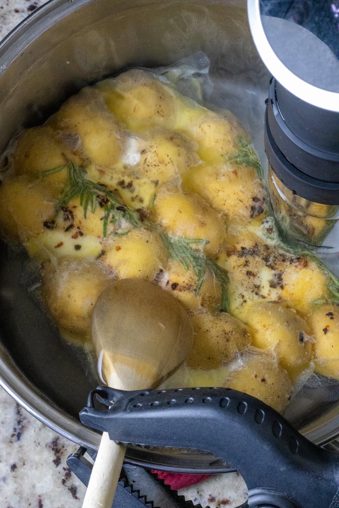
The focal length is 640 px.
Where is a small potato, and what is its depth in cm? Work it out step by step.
Location: (228, 190)
Edge pixels: (186, 172), (265, 205)
Size in the image = sqrt((265 - 186)**2 + (205 - 172)**2) = 86 px
True size ~ 5.1 cm
Depth = focal length * true size / size in the image = 640 * 5.1 / 86 = 38.0 cm
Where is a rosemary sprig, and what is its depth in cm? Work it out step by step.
Location: (136, 220)
Edge pixels: (48, 170), (227, 284)
Size in the image = sqrt((227 - 48)**2 + (284 - 170)**2) = 212 px
True size ~ 12.1 cm
Depth = focal length * true size / size in the image = 640 * 12.1 / 212 = 36.5 cm
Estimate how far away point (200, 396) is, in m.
0.273
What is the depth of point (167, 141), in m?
0.378
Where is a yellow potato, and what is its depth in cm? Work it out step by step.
Location: (139, 100)
Edge pixels: (98, 83), (175, 116)
Size in the image = sqrt((175 - 98)**2 + (116 - 83)**2) = 84 px
True size ~ 5.1 cm
Depth = focal length * true size / size in the image = 640 * 5.1 / 84 = 38.9 cm
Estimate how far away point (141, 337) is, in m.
0.326
